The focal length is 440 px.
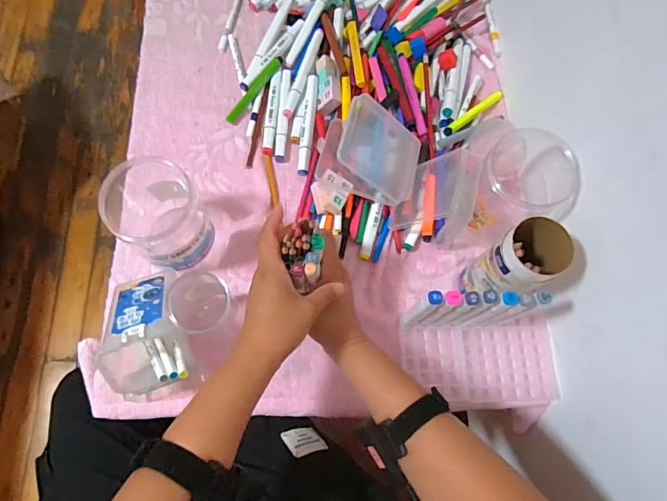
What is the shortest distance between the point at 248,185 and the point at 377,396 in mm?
352

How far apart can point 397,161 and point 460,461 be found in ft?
1.291

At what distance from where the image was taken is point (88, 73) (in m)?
1.351

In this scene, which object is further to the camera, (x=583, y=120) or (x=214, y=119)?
(x=214, y=119)

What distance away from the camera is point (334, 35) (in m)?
0.703

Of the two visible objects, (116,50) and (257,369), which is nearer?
(257,369)

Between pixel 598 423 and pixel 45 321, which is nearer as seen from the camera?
pixel 598 423

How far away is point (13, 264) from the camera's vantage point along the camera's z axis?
3.736 feet

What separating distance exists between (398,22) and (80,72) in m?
1.113

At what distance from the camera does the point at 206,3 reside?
0.759 meters

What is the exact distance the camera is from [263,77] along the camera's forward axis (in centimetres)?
69.0

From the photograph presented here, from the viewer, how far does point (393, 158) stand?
2.073 feet

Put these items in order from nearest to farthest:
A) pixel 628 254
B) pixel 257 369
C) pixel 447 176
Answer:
pixel 257 369 → pixel 628 254 → pixel 447 176

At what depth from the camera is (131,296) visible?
20.37 inches

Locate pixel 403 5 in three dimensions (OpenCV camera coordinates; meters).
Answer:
(0.113, -0.395, 0.722)

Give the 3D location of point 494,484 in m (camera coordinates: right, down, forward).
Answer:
(0.128, 0.188, 0.361)

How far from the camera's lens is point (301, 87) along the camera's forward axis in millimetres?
674

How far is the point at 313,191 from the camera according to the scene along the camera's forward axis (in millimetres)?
619

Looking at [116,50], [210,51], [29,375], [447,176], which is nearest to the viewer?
[447,176]

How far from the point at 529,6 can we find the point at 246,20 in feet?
1.440

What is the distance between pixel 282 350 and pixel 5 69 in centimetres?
152.3

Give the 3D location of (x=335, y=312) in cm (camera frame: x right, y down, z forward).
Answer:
(0.1, 6.6, 47.5)

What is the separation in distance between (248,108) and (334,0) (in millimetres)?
243
